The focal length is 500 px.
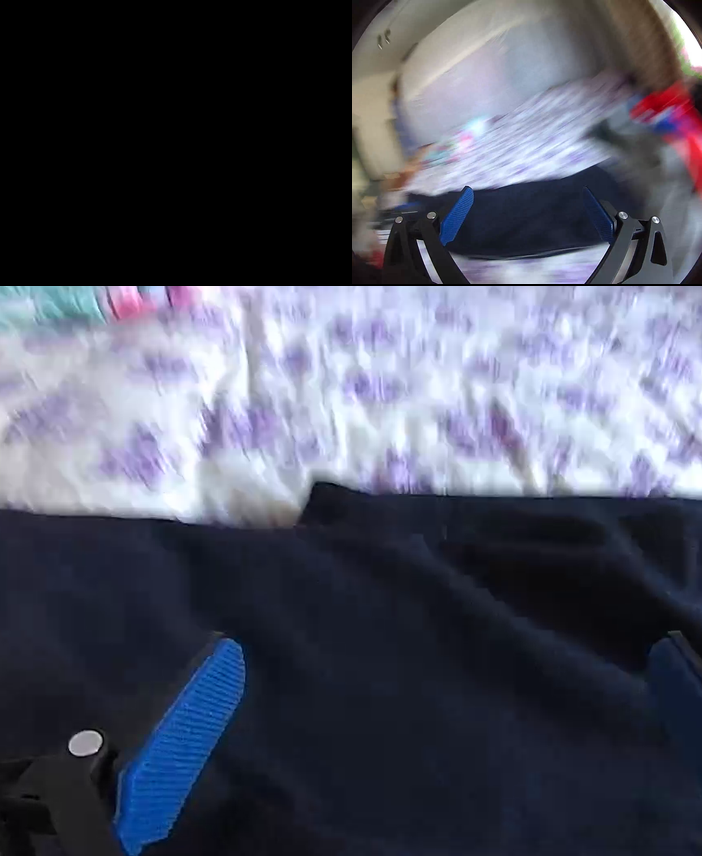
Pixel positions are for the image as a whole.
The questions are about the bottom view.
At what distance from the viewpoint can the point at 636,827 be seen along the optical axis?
5.05 inches

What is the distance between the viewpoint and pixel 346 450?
284mm

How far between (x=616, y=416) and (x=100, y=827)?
0.376m

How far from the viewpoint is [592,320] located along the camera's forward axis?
45.8 cm

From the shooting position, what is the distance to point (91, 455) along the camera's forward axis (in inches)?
9.79

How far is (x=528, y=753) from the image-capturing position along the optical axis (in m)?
0.149

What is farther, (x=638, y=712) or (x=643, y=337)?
(x=643, y=337)

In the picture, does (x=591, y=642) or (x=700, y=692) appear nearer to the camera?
(x=700, y=692)

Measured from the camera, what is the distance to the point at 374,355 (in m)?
0.363

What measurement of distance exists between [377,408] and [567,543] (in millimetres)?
180

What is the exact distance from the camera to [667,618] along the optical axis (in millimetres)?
158

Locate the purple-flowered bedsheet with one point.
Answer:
[490, 358]

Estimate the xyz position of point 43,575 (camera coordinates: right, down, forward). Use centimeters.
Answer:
(-12.0, 0.6, 16.6)

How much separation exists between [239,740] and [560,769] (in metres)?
0.103

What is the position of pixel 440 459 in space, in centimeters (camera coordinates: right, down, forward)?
(5.2, -6.5, 28.2)

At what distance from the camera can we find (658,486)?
0.265 metres

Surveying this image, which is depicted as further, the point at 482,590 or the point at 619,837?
the point at 482,590

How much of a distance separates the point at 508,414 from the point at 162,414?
227mm
